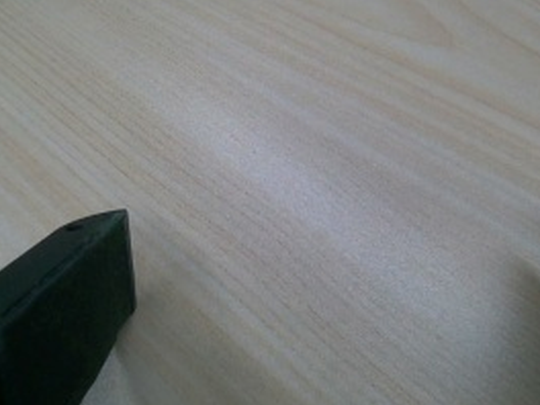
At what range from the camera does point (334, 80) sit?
0.13m

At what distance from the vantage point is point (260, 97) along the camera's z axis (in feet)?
0.41

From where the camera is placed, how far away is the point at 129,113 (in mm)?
126

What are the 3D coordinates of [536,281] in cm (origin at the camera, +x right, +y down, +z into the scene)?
(6.2, 1.8, 9.8)

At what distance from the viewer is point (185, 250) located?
107 mm

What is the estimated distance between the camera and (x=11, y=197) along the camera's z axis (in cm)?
11.7

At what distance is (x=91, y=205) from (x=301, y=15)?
85 mm

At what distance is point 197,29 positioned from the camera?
0.14 meters

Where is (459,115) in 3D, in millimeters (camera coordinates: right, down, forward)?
(52, -24, 119)

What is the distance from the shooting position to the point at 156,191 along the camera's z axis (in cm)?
11.5

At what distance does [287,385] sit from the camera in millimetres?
93

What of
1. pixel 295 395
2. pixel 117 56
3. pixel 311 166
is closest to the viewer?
pixel 295 395

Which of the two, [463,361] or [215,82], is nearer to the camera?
[463,361]

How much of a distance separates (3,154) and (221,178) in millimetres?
60

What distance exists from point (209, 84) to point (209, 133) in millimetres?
17

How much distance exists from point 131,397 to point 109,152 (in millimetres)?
61

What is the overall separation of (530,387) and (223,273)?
0.230ft

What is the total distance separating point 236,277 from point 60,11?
4.24 inches

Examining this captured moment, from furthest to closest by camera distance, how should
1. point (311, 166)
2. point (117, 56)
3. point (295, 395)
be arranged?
point (117, 56), point (311, 166), point (295, 395)

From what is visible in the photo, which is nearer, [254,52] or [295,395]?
[295,395]

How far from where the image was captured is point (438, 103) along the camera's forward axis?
0.12m

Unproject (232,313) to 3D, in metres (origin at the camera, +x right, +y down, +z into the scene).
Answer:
(-0.008, 0.025, 0.100)

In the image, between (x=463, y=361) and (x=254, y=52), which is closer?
(x=463, y=361)
